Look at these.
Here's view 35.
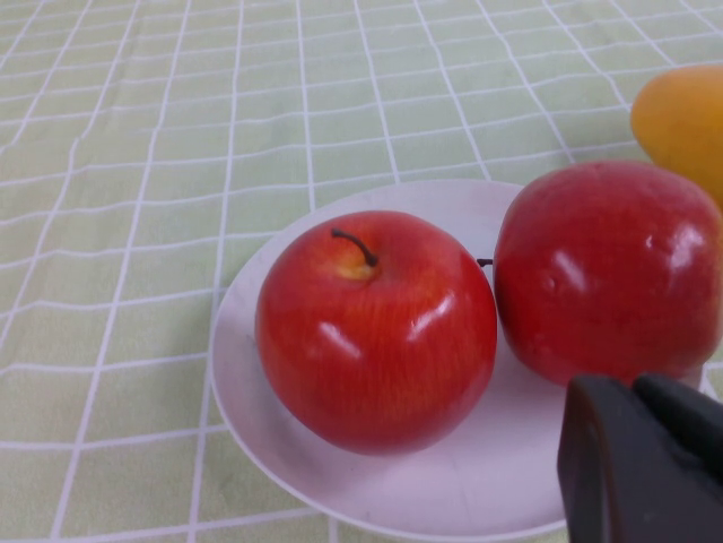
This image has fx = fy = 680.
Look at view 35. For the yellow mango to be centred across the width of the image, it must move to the left.
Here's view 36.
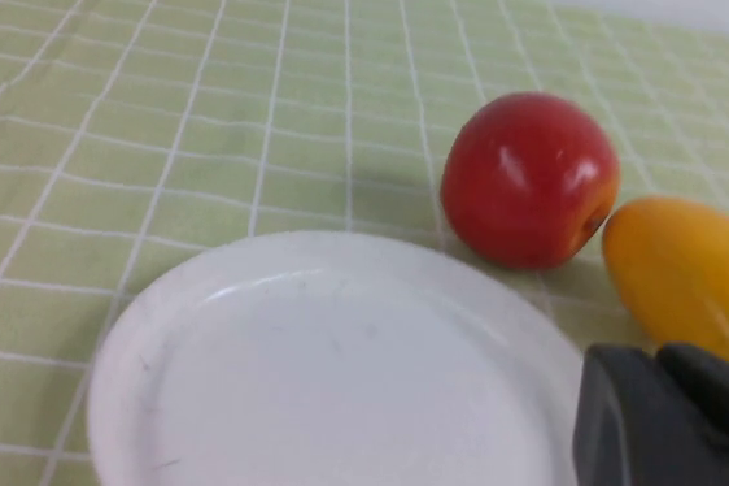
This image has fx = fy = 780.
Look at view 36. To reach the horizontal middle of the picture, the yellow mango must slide left.
